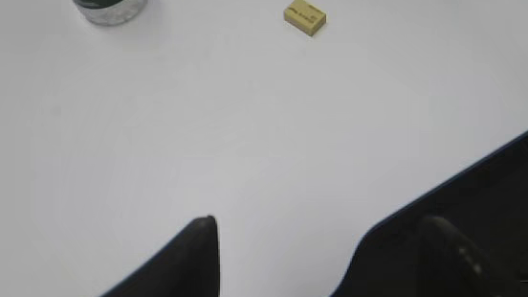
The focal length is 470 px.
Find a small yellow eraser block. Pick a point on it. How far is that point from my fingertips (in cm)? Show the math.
Where the fingertips would meet: pixel (317, 264), depth ≈ 12.0 cm
Small yellow eraser block: pixel (302, 14), depth ≈ 40.1 cm
Ahead = object depth − fingertip depth = 40.1 − 12.0 = 28.1 cm
Right of the fingertips ≈ -0.6 cm
Down from the fingertips ≈ -12.9 cm
Total distance = √(ahead² + right² + down²) = √(28.1² + (-0.6)² + (-12.9)²) = 30.9 cm
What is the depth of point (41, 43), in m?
0.403
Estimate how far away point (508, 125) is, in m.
0.362
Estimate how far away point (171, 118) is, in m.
0.368
